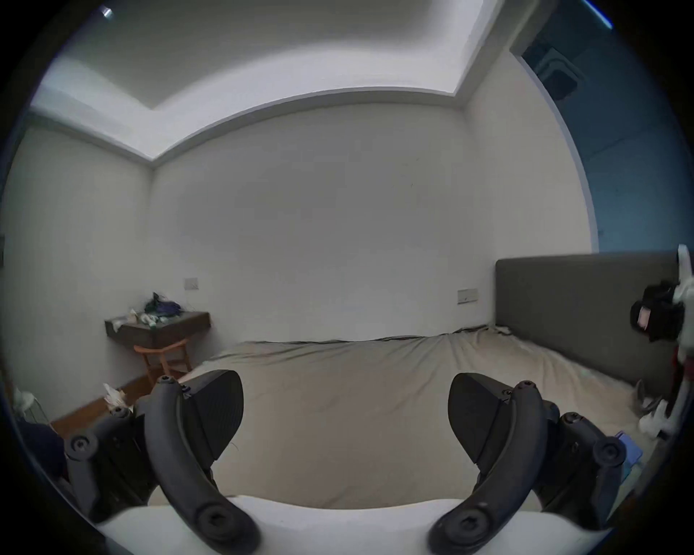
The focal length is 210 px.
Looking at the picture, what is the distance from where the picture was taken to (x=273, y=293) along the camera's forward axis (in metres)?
1.393

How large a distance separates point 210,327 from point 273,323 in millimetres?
602

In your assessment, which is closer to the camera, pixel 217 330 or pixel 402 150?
pixel 402 150

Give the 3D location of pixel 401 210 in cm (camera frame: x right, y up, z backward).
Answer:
(36.7, 46.5, -131.7)

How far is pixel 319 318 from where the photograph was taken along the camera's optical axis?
1385 mm

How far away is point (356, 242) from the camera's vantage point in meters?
1.346

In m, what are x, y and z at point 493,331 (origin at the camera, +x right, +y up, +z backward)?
(1.024, -0.371, -1.171)

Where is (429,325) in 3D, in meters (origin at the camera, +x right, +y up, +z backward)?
(0.581, -0.331, -1.350)

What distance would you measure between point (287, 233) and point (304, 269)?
0.921 ft

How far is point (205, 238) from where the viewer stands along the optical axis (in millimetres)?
1402

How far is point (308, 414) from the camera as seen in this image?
0.613m

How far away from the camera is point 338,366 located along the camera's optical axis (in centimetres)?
100.1

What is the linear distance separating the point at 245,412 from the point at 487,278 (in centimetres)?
166.7

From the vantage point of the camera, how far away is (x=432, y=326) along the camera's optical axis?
4.429ft

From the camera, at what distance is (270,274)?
1387mm

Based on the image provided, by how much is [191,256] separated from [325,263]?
1.177 meters

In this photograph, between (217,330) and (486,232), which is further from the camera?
(217,330)

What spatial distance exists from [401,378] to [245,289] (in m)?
1.205

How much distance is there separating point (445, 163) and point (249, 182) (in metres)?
1.498

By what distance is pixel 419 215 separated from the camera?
4.304ft
